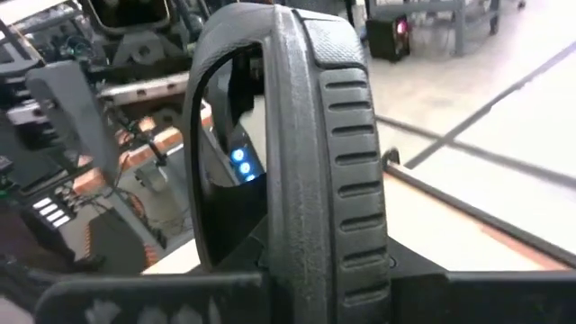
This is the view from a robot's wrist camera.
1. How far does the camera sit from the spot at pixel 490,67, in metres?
2.81 m.
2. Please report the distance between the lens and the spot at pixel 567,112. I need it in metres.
2.00 m.
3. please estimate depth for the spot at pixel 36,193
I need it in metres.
1.44 m.
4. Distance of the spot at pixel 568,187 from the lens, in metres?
1.55 m.
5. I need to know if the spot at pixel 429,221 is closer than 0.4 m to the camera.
No.
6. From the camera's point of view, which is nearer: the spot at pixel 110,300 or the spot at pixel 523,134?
The spot at pixel 110,300.
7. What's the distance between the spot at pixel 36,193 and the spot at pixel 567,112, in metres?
3.27 m.
